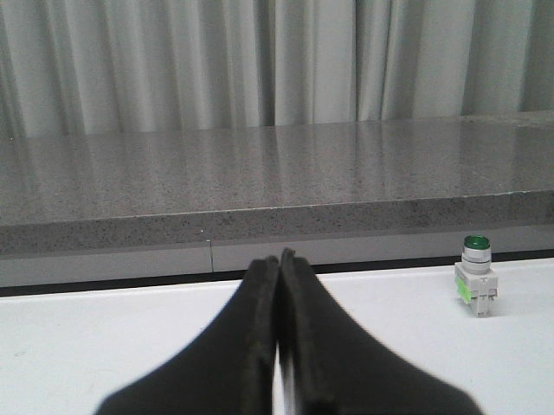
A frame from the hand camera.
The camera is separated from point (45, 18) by 105.2 centimeters.
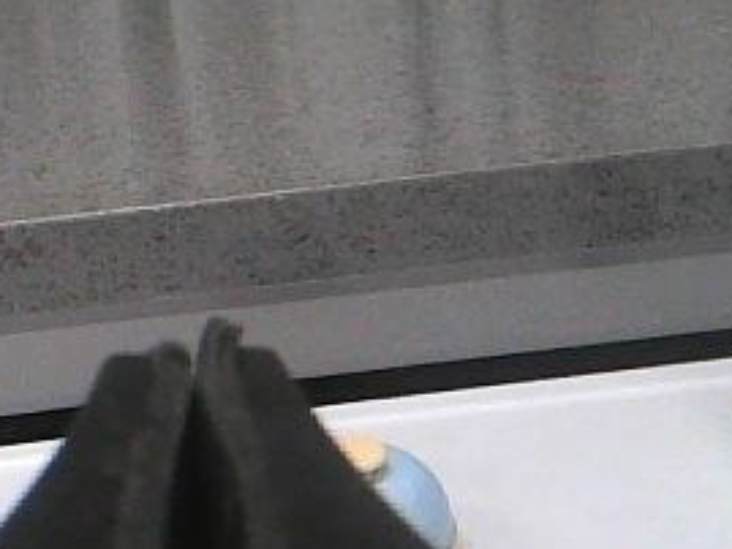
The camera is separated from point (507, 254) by 54.7 centimeters.
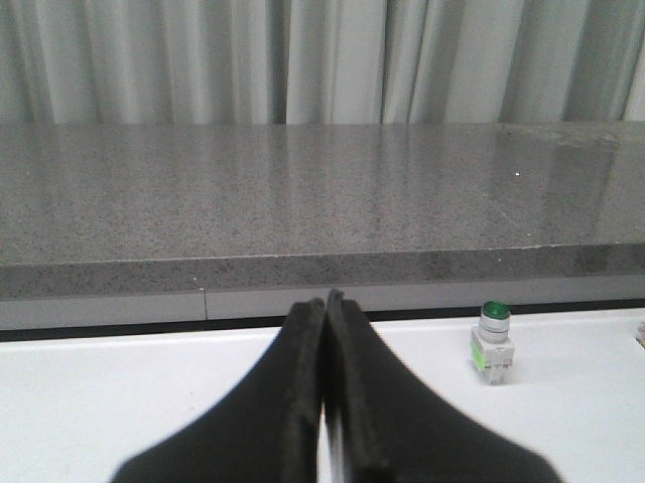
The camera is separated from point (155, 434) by 43.2 centimeters.
